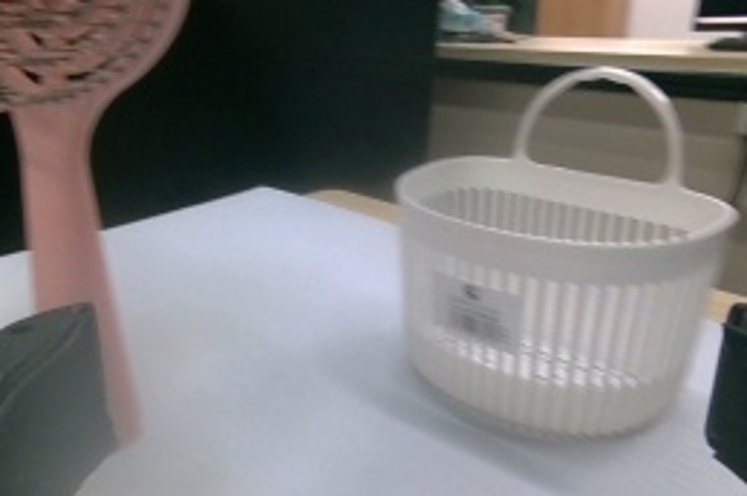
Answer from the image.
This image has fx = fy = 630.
will need to grip the white basket at (563,260), how wide is it
Measure in centimetres. Roughly is fine. Spell it out. Sixteen centimetres
What's the camera's distance to the white basket at (563,260)? Measure in centimetres. Roughly is fine. Spell it out. Twenty-five centimetres
Can you tell how far the pink hairbrush at (53,12) is from the camera? Measure in centimetres. Roughly is fine. Spell it out. Seventeen centimetres
